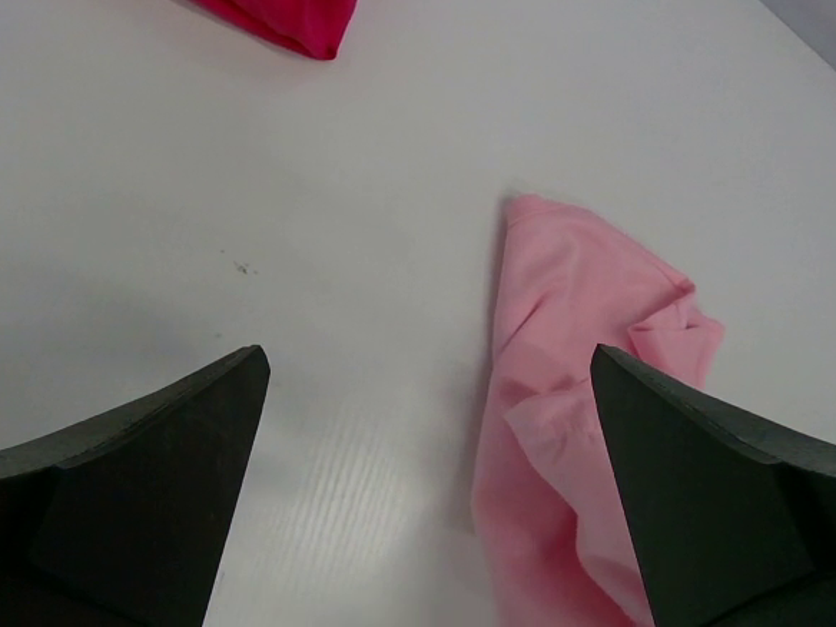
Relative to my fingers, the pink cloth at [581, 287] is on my right.
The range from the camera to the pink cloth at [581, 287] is 35.0 centimeters.
